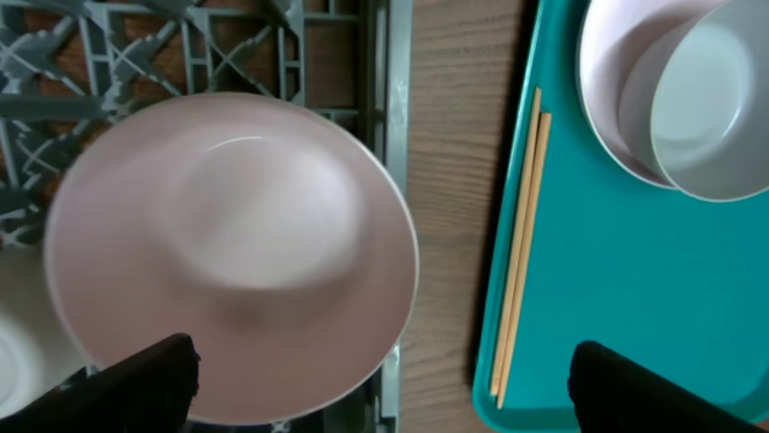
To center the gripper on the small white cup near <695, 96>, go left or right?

right

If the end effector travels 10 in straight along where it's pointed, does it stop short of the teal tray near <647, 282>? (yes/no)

no

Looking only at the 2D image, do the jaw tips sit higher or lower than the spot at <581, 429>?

higher

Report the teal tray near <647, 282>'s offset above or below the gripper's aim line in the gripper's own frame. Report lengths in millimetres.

113 down

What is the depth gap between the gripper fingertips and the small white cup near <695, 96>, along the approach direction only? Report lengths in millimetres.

207

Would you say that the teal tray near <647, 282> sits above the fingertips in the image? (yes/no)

yes

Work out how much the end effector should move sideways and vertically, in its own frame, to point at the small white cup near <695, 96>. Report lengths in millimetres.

214 right / 30 up

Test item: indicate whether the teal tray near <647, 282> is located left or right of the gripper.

right

